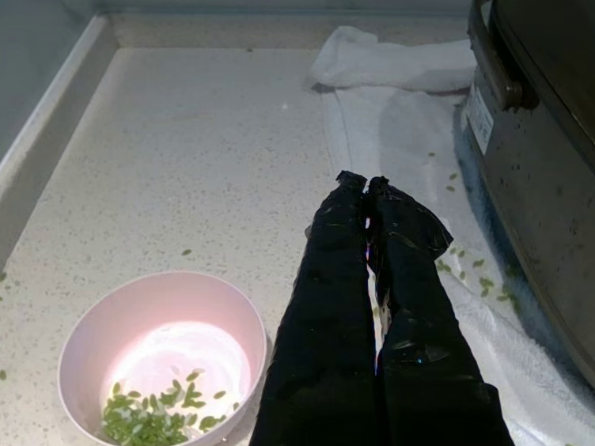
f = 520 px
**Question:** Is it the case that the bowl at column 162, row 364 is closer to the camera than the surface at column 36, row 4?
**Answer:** yes

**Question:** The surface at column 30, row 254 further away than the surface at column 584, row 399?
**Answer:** yes

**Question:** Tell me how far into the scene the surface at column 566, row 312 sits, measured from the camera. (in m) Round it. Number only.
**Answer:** 0.30

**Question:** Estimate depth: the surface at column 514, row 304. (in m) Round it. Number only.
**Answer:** 0.36

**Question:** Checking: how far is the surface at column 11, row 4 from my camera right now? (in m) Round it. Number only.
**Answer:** 0.45

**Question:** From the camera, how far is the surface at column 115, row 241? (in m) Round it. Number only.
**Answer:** 0.42

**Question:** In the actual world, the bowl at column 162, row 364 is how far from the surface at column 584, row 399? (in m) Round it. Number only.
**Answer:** 0.27

